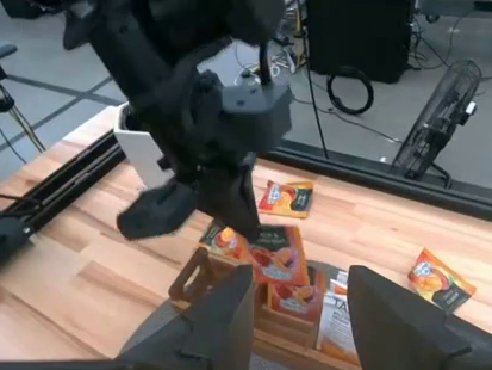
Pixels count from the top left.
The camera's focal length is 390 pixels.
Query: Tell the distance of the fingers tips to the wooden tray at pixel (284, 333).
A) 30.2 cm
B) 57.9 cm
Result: A
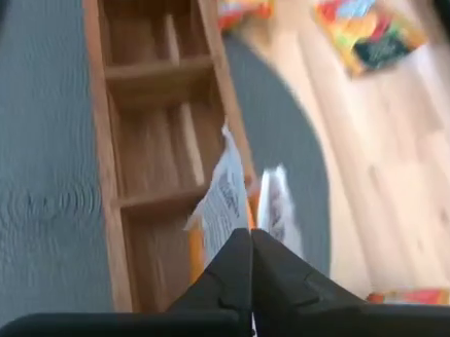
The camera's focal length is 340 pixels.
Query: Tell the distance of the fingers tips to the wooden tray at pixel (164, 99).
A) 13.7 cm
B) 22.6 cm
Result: A
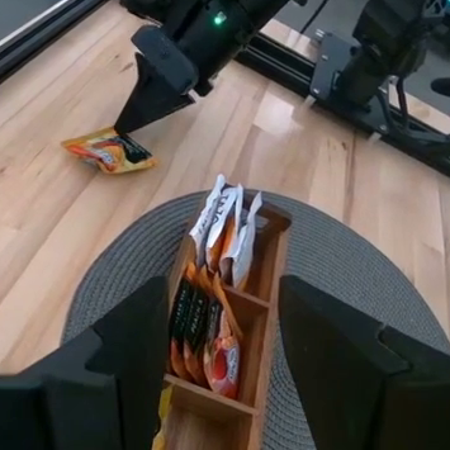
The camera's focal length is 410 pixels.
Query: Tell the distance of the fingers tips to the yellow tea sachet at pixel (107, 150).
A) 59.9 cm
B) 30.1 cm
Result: B
